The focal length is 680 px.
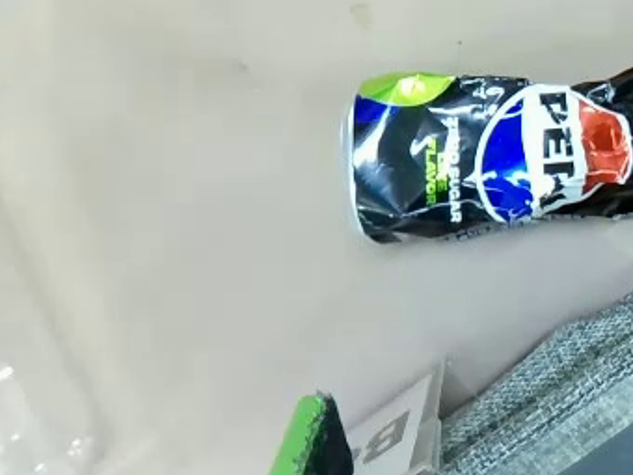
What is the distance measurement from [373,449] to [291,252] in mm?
88

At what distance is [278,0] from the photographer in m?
0.281

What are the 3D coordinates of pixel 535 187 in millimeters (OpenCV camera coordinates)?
(63, -14, 187)

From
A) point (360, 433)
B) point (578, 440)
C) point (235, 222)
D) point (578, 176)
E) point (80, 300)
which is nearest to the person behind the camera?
point (578, 176)

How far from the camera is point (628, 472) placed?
0.209m

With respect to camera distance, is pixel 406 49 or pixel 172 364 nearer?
pixel 406 49

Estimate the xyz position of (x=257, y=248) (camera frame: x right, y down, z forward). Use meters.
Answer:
(-0.024, 0.005, 0.277)

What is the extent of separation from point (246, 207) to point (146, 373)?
89 millimetres

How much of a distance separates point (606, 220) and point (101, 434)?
24.2 cm

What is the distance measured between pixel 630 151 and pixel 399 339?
11.5cm

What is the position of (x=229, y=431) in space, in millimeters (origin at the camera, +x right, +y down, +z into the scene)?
(-38, 82, 277)

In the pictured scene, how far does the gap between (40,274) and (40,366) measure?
4.6cm

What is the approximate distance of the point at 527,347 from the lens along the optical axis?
23.4 centimetres

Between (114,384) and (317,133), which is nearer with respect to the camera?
(317,133)

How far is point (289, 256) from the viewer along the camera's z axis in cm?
27.1

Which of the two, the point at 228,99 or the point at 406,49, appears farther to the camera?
the point at 228,99

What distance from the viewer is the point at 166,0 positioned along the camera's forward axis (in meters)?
0.304

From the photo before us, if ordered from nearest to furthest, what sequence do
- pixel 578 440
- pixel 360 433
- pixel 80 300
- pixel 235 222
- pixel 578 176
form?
1. pixel 578 176
2. pixel 578 440
3. pixel 360 433
4. pixel 235 222
5. pixel 80 300

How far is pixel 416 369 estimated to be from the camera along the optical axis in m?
0.249

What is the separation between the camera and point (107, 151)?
31.0 cm

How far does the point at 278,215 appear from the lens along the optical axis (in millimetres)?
274

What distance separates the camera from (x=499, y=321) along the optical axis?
238mm

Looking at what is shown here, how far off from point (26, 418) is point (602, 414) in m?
0.275
